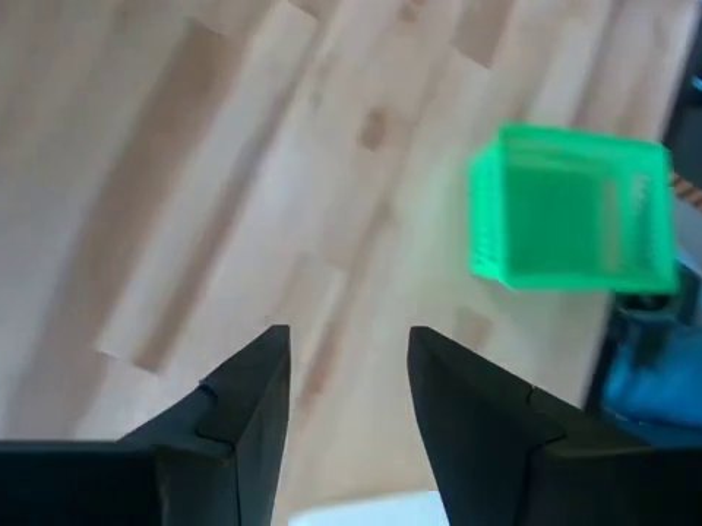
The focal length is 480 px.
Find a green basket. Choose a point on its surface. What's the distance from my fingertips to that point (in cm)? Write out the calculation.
Where the fingertips would meet: at (359, 350), depth ≈ 11.0 cm
Green basket: at (569, 203), depth ≈ 40.1 cm
Forward = object depth - fingertip depth = 40.1 - 11.0 = 29.1 cm
Right of the fingertips ≈ 20.6 cm
Down from the fingertips ≈ -7.4 cm
Straight-line distance = √(forward² + right² + down²) = √(29.1² + 20.6² + (-7.4)²) = 36.4 cm
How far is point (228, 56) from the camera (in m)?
0.335
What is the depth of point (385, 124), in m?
0.365
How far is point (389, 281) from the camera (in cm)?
35.6
